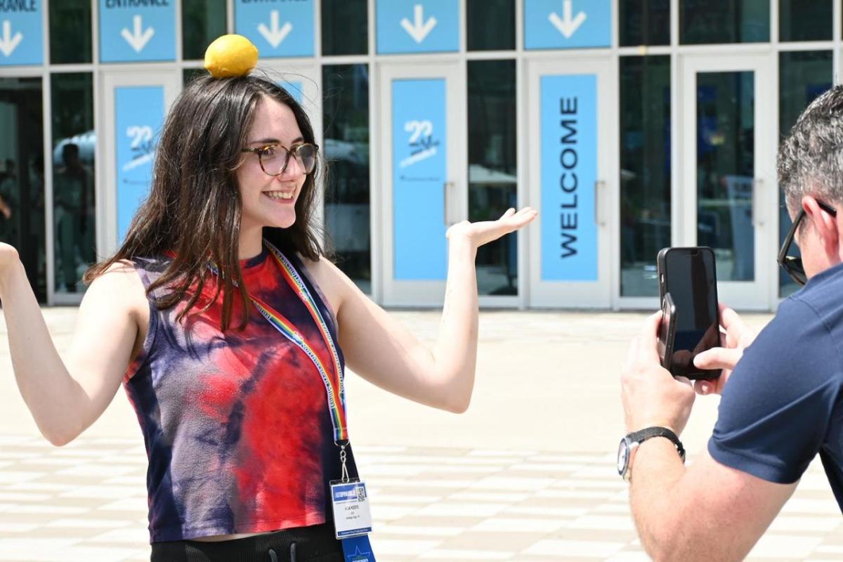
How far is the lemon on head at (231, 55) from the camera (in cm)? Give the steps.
Endpoints: (204, 56), (259, 56)
Real span ≈ 10.9 cm
Apparent span = 259 − 204 = 55 px
Focal length ≈ 1500 px
Depth = focal length × real span ÷ apparent span = 1500 × 10.9 ÷ 55 = 297.3 cm
